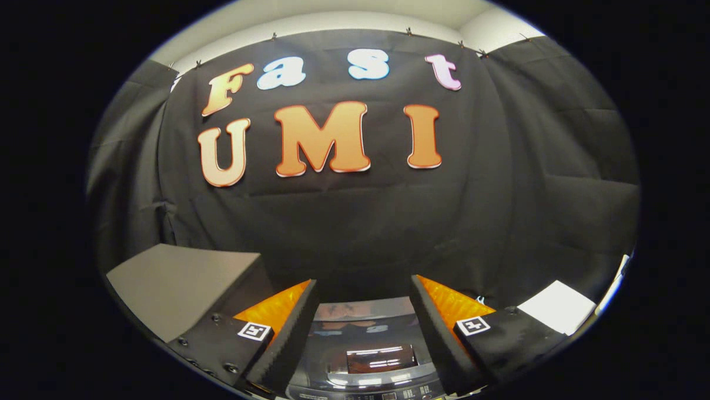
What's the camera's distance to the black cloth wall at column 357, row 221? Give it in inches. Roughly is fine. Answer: 31 inches.
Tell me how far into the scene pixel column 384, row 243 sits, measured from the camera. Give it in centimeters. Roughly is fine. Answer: 79 centimeters.
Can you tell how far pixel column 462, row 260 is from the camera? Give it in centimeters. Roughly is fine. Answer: 86 centimeters.
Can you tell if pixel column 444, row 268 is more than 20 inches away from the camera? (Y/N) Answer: Y.
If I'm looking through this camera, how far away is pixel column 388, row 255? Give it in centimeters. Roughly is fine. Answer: 80 centimeters.
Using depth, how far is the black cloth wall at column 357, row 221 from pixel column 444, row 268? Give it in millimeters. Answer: 547 millimeters.
